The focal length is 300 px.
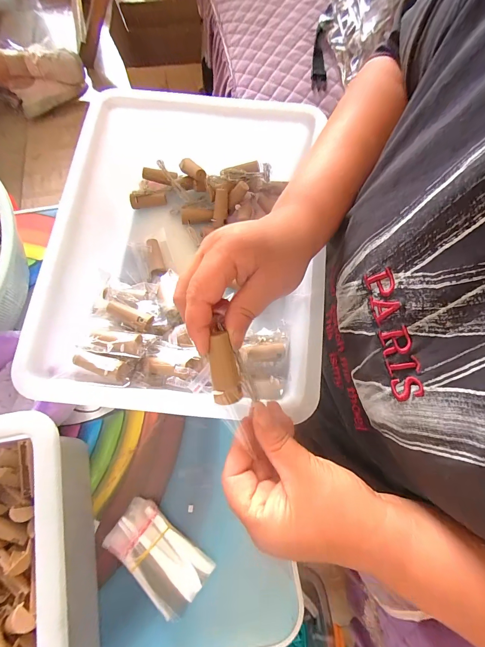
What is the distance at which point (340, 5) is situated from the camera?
22.01 inches

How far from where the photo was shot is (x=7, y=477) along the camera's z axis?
27.7 centimetres

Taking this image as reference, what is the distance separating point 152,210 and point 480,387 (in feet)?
1.431

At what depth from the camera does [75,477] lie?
0.348 m

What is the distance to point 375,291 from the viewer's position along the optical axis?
20.6 cm

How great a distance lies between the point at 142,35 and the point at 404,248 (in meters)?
1.434

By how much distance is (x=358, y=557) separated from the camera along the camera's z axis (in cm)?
17.6

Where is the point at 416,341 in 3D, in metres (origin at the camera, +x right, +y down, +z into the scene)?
(0.109, 0.011, 0.186)

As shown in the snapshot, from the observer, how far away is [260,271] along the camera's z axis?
0.202 meters

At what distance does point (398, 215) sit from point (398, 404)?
123mm

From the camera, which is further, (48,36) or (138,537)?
(48,36)

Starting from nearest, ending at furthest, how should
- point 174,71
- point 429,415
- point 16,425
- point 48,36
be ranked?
point 429,415 → point 16,425 → point 174,71 → point 48,36

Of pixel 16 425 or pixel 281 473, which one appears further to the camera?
pixel 16 425

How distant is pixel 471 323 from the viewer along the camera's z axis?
165mm

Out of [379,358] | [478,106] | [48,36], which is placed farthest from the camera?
[48,36]

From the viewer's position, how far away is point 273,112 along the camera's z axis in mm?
363

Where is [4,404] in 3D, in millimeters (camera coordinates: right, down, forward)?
(-285, 97, 356)

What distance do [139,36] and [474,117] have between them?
55.76 inches

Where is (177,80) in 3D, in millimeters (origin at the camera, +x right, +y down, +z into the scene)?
(-233, -866, 1059)

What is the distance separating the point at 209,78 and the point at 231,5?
0.431 m

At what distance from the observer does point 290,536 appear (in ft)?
0.588

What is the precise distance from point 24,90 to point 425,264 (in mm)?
1467

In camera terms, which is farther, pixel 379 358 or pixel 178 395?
pixel 178 395
